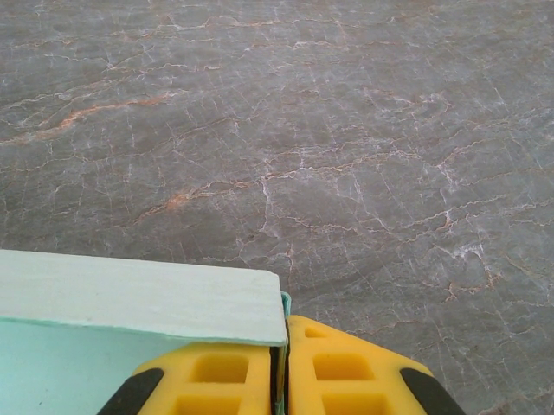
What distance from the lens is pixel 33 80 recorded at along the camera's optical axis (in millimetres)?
273

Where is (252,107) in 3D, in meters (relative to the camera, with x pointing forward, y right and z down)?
(0.286, -0.024, -0.082)

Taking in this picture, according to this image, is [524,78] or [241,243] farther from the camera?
[524,78]

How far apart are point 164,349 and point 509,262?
9.74 inches

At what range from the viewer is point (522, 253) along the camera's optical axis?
0.793 ft

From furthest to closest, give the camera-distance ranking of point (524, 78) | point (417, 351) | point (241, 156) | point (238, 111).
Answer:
point (524, 78)
point (238, 111)
point (241, 156)
point (417, 351)

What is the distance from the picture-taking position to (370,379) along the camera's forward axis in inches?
2.49

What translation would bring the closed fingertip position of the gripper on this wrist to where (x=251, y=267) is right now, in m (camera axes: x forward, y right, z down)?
(0.122, -0.019, 0.005)

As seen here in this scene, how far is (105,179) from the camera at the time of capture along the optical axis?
23.5cm

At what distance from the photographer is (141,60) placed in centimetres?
30.0

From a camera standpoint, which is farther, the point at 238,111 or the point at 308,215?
the point at 238,111

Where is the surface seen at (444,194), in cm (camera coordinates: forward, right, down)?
(26.2, 12.7, -0.8)

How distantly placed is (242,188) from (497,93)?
27.6 cm

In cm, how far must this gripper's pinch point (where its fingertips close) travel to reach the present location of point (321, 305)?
12.0

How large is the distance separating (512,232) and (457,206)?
0.143 ft

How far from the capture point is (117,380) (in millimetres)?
84

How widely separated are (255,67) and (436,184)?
0.19 m

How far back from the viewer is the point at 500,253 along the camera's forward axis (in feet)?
0.79

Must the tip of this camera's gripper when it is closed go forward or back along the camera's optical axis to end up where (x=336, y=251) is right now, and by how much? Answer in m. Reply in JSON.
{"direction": "forward", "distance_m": 0.134}

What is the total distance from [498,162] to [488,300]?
12.7cm

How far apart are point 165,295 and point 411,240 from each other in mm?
193

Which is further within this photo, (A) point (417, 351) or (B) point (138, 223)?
(B) point (138, 223)

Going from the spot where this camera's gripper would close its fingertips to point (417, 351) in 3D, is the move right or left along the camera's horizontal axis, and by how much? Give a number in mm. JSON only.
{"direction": "right", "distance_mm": 81}

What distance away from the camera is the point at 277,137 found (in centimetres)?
27.2

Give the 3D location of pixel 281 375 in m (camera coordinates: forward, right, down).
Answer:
(0.078, 0.000, 0.040)

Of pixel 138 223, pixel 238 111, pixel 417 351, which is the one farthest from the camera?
pixel 238 111

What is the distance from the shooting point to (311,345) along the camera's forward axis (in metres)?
0.07
